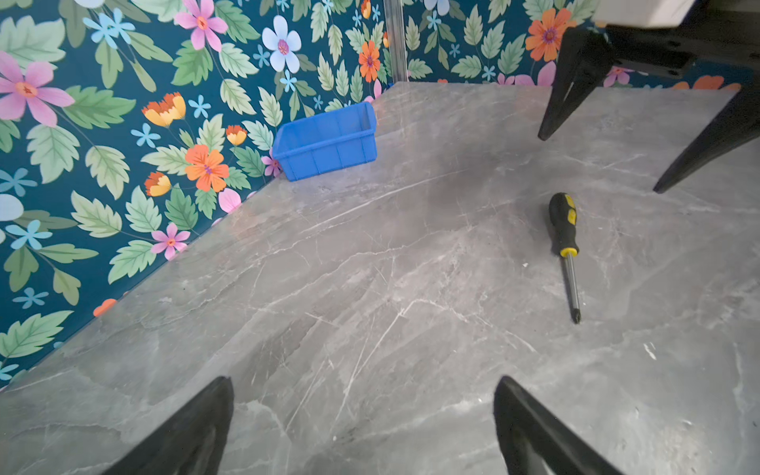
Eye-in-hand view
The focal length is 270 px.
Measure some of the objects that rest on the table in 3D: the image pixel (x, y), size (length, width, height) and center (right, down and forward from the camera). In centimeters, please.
black yellow screwdriver: [563, 214]; [14.8, 2.4, 2.6]; [20.6, 1.3, 29.9] cm

